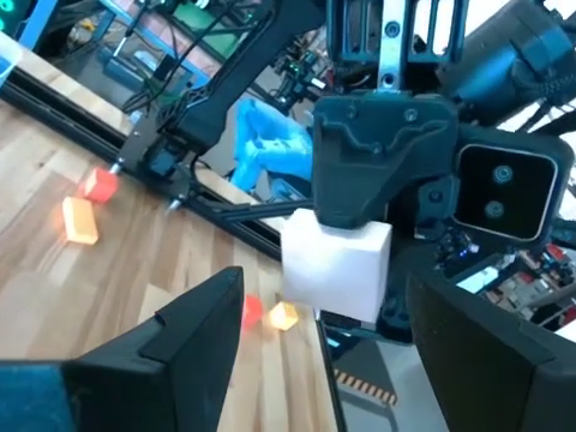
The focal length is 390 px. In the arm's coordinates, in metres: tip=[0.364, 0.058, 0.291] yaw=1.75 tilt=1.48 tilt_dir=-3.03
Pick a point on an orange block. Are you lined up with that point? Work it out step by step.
Orange block: at (82, 233)
Spot straight below the gripper: below the picture
Gap right in the picture ~ -0.108 m
Gap up in the picture ~ 0.316 m
Picture right, in the arm's axes = (cos(yaw), sin(yaw)) = (cos(1.75), sin(1.75)) = (-0.178, 0.984)
Picture up, in the arm's axes = (-sin(yaw), cos(yaw)) = (-0.984, -0.178)
Move = gap right * picture right + gap up * picture up = -0.108 * (-0.178, 0.984) + 0.316 * (-0.984, -0.178) = (-0.292, -0.163) m
Target = tip + move = (0.364, 0.058) + (-0.292, -0.163) = (0.072, -0.105) m
Length of the move = sqrt((-0.292)**2 + (-0.163)**2) = 0.334 m
Lined up (within 0.02 m)? 0.334 >= 0.02, so no
